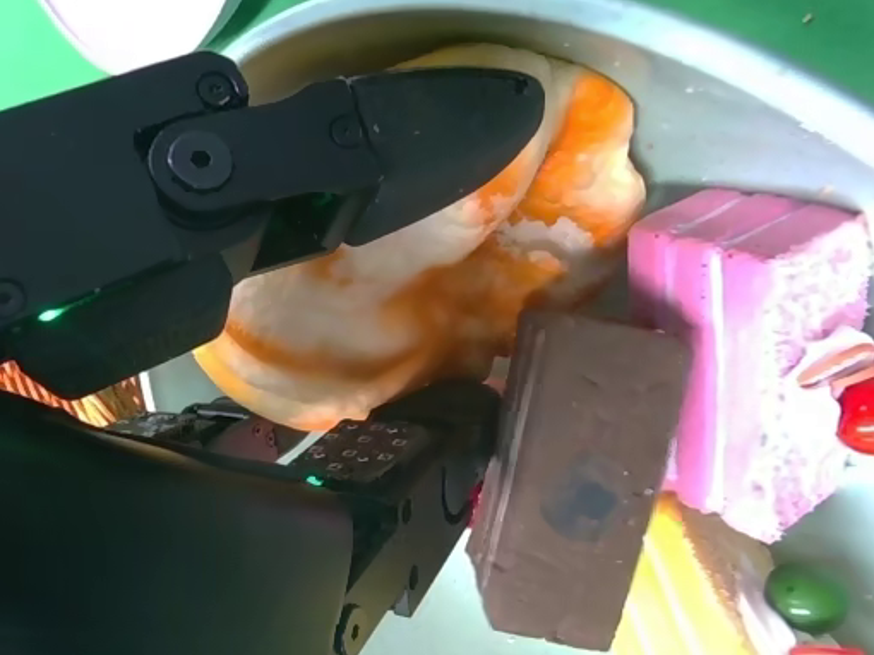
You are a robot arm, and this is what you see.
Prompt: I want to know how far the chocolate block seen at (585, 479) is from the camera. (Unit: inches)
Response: I'd say 5.2 in.

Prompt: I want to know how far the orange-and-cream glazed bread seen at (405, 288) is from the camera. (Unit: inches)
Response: I'd say 6.2 in.

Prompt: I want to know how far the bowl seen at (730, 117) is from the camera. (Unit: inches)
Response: I'd say 4.7 in.

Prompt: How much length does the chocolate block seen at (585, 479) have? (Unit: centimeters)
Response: 6.3 cm or so.

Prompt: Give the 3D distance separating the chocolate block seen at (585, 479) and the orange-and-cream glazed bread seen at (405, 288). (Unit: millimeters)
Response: ~59 mm

